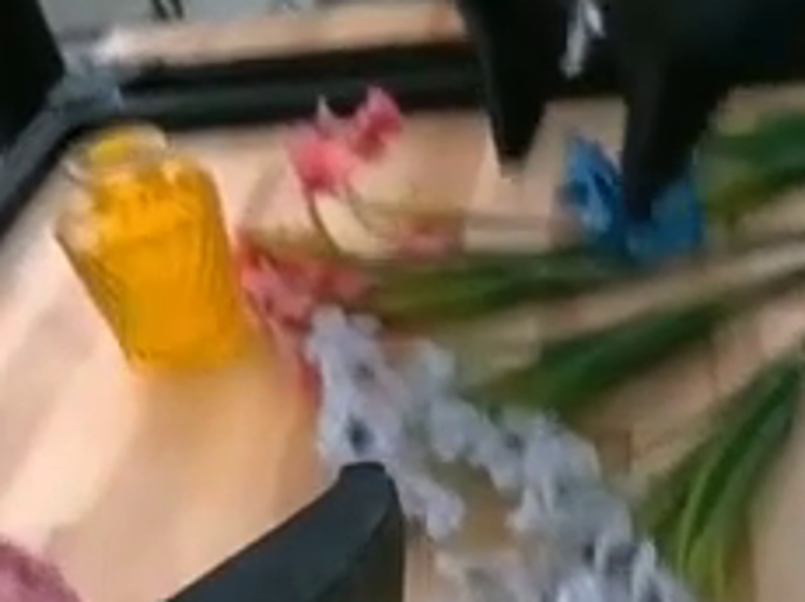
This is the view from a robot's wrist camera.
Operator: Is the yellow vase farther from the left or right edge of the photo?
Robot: right
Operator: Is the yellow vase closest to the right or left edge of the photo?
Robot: left
